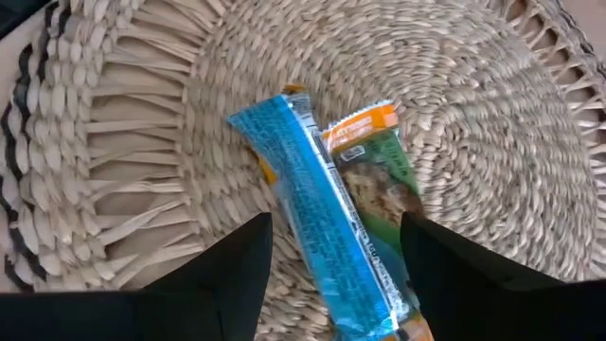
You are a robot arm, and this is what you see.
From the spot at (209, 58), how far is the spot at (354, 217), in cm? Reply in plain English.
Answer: Taking depth into account, the spot at (209, 58) and the spot at (354, 217) are 10.7 cm apart.
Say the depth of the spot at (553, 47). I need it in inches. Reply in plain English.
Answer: The camera sees the spot at (553, 47) at a depth of 9.0 in.
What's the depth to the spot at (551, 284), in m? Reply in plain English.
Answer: The distance from the camera to the spot at (551, 284) is 0.058 m.
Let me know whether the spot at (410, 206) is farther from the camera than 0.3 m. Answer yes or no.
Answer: no
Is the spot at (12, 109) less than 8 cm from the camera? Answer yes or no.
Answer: no
